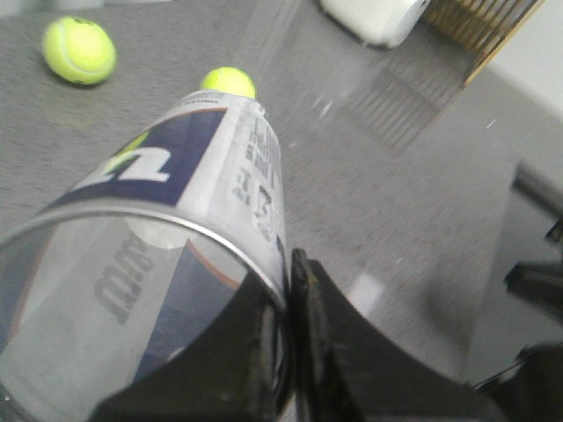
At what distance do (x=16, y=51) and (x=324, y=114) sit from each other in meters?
0.409

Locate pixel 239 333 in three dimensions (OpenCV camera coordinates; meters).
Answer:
(-0.008, 0.027, 0.082)

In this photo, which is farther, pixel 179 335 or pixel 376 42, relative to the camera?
pixel 376 42

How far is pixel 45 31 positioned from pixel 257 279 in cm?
54.1

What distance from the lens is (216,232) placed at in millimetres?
100

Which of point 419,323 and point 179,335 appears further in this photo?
point 419,323

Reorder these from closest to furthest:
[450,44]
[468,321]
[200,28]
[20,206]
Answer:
[20,206] < [468,321] < [200,28] < [450,44]

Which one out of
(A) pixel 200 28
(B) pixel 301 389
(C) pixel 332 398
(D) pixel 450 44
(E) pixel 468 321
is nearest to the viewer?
(C) pixel 332 398

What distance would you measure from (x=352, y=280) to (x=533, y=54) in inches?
44.85

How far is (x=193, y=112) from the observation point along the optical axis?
16.7 cm

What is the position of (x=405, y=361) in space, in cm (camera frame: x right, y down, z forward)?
(2.1, 2.9, 7.3)

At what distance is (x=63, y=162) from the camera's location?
0.406m

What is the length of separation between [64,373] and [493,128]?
3.325ft

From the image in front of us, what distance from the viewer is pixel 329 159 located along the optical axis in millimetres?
597

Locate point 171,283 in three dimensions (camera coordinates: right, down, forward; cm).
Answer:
(-4.3, 3.6, 16.9)

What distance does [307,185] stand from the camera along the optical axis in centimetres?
53.6

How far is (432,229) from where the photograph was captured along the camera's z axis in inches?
23.32

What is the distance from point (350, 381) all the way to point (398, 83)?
35.52 inches

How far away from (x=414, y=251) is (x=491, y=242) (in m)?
0.169

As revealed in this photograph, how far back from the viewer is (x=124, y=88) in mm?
511

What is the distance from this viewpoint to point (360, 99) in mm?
768

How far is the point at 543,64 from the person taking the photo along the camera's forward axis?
49.42 inches

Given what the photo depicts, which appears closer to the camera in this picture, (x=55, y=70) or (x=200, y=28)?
(x=55, y=70)
